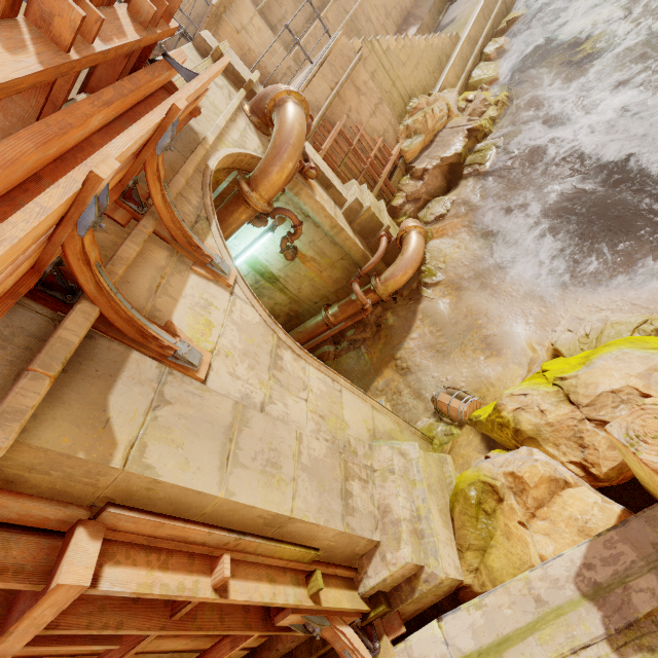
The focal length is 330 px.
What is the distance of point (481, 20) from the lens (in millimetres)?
12539

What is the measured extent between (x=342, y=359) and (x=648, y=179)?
24.7ft

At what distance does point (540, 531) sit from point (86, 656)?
3.96 meters

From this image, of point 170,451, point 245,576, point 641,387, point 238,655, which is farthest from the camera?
point 641,387

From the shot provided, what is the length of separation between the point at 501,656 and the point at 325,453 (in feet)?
6.48

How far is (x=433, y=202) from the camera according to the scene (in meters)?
9.61

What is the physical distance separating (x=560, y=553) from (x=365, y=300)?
5.45m

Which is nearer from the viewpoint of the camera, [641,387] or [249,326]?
[249,326]

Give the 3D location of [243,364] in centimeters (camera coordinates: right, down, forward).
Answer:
(-79, 33, 302)

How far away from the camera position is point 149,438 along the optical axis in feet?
6.23

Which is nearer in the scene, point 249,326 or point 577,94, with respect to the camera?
point 249,326

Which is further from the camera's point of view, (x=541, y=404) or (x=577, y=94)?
(x=577, y=94)

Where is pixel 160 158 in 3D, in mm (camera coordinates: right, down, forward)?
(-1306, -1322, 2557)

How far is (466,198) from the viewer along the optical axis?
359 inches

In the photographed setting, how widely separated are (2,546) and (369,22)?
1737cm

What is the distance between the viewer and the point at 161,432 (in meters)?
1.97

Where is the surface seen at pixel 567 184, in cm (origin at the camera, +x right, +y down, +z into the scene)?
(561, -340, 775)

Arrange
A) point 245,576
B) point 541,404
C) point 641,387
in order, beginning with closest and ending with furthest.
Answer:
point 245,576 < point 641,387 < point 541,404

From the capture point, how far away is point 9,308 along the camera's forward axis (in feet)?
5.45

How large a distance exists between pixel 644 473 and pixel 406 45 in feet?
41.1

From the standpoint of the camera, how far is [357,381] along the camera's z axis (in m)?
8.04

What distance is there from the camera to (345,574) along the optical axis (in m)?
2.96

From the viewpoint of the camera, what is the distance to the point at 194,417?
2.18 meters
